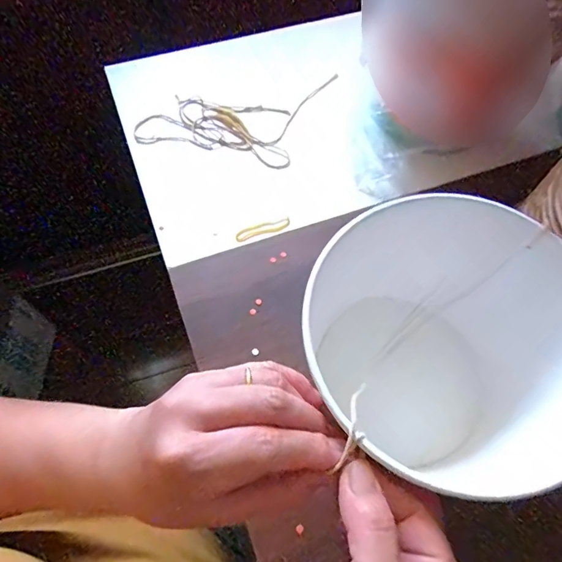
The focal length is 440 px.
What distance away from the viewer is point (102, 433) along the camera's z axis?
24.1 centimetres

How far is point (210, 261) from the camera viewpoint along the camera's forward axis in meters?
0.400

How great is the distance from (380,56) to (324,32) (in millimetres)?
223

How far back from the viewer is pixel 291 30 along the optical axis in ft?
1.893

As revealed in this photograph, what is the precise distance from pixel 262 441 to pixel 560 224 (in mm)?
270

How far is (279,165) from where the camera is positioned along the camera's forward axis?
456 mm

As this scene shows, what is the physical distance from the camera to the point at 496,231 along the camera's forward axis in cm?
26.1

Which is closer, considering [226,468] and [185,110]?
[226,468]

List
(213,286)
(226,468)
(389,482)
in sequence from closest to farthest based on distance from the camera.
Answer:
(226,468) < (389,482) < (213,286)

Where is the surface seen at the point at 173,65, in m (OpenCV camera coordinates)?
(-0.133, -0.268, 0.541)

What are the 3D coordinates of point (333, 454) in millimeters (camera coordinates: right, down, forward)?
(24, 81, 203)

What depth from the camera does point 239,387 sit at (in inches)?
8.13

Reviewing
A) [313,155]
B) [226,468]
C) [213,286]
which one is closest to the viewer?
[226,468]

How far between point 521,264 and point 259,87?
46.3 cm

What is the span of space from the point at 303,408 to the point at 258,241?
0.228 metres

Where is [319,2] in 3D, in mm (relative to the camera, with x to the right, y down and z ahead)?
(71, -505, 792)

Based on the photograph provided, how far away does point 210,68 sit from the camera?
1.849 feet

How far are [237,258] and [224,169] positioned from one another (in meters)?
0.115

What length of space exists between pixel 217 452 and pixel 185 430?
17 mm

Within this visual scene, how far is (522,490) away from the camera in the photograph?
0.644 ft

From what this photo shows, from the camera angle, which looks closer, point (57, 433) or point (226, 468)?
point (226, 468)

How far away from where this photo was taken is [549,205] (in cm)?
33.0

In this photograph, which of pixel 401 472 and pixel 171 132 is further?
pixel 171 132
